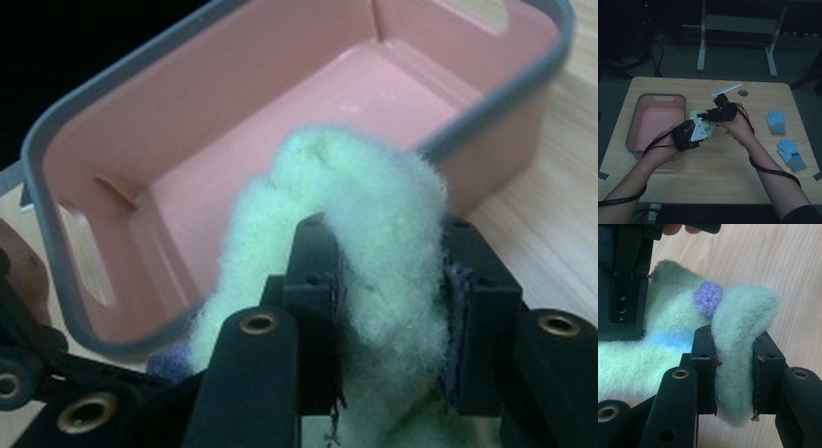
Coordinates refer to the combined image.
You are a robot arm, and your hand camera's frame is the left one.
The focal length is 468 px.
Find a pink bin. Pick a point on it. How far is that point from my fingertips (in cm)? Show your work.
Where the fingertips would meet: at (372, 258), depth ~ 11.2 cm
Pink bin: at (33, 149), depth ~ 27.2 cm
Forward = object depth - fingertip depth = 27.2 - 11.2 = 16.0 cm
Right of the fingertips ~ -18.7 cm
Down from the fingertips ~ -5.5 cm
Distance = sqrt(forward**2 + right**2 + down**2) = sqrt(16.0**2 + (-18.7)**2 + (-5.5)**2) = 25.2 cm
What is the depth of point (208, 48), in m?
0.309
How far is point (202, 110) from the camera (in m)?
0.334
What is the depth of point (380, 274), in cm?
8.0
